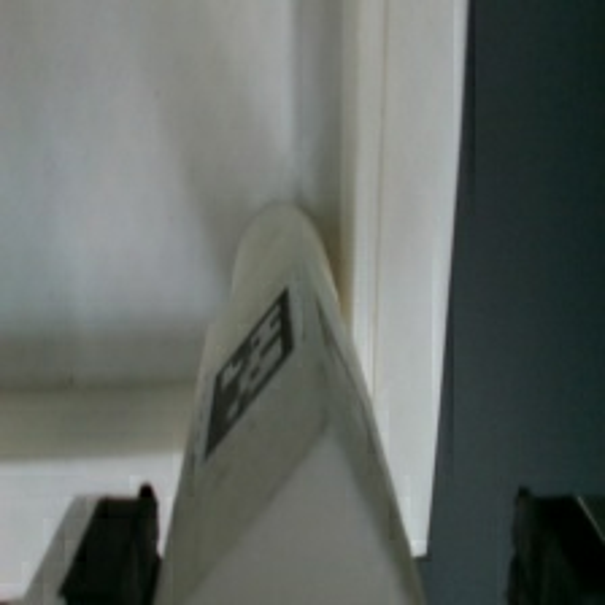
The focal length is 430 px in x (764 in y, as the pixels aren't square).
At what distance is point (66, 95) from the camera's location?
0.12m

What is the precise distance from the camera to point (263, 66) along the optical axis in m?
0.13

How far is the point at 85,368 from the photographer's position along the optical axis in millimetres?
141

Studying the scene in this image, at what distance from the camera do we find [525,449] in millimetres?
168

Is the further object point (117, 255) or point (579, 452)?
point (579, 452)

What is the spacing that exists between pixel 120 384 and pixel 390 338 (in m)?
0.09

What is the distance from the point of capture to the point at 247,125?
5.16 inches

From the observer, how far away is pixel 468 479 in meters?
0.17

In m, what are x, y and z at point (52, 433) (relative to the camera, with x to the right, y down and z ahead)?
(-0.077, 0.023, 0.129)

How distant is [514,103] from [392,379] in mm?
67

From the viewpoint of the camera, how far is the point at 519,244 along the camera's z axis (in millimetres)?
150

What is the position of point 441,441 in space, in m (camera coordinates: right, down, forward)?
(0.051, 0.031, 0.163)

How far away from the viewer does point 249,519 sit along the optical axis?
57 millimetres

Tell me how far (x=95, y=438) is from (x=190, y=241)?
1.70 inches

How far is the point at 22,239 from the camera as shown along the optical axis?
0.13 m

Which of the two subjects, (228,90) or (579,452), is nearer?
(228,90)

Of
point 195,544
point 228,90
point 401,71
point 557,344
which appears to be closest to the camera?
point 195,544

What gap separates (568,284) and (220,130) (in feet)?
0.41

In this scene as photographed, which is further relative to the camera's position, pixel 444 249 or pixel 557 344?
pixel 557 344

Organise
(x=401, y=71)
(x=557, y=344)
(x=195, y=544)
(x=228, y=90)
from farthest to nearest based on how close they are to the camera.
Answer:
1. (x=557, y=344)
2. (x=228, y=90)
3. (x=401, y=71)
4. (x=195, y=544)

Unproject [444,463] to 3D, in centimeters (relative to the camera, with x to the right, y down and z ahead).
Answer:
(5.3, 3.6, 16.5)

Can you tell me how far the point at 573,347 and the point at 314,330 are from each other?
131 mm

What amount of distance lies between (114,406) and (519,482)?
0.497 feet
